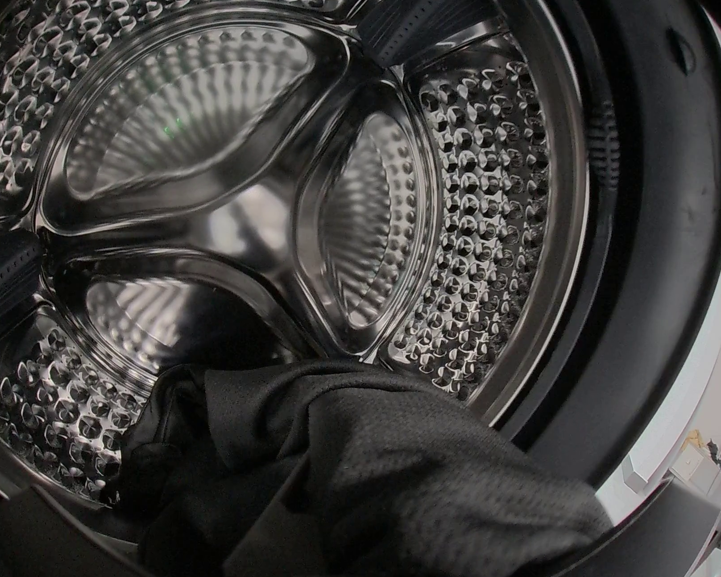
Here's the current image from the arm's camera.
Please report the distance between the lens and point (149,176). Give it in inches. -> 6.0 in, roughly.
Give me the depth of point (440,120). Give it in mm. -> It's roughly 233 mm from the lens.
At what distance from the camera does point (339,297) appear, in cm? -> Somewhere near 29.0 cm.
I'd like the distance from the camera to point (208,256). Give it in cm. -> Around 19.7 cm.
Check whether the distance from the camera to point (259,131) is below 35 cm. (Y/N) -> Y.
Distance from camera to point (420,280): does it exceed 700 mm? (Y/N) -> N.
